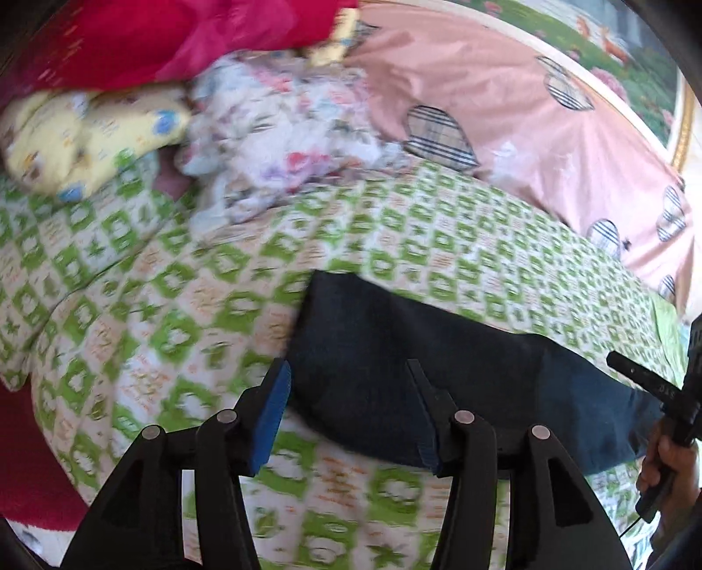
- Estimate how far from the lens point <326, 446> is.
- 6.5 inches
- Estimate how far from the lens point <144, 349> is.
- 6.4 inches
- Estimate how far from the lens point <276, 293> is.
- 9.5 inches
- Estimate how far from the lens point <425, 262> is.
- 13.3 inches
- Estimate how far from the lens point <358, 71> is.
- 17.1 inches
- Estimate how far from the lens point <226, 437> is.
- 2.5 inches
